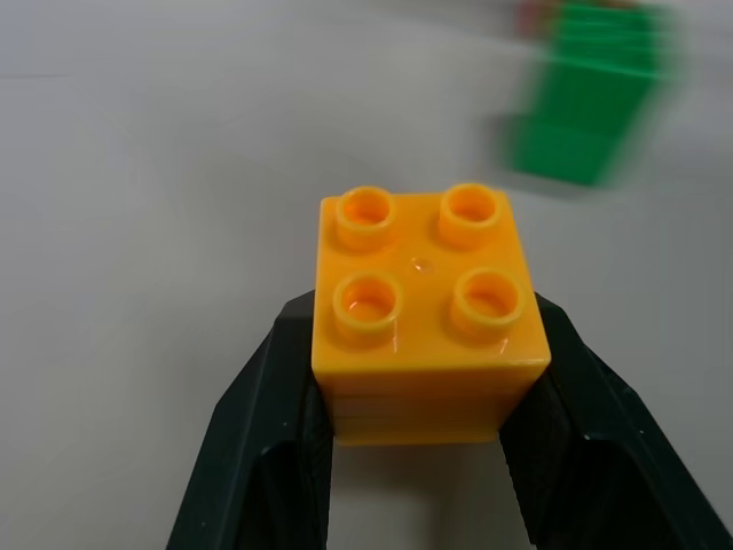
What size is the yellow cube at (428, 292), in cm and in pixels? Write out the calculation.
True size ≈ 4.5 cm
Edges: (426, 194), (432, 441)
Apparent size = √((432 − 426)² + (441 − 194)²) = 247 px
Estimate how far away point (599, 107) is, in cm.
12.0
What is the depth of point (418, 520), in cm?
7.9
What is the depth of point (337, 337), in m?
0.07
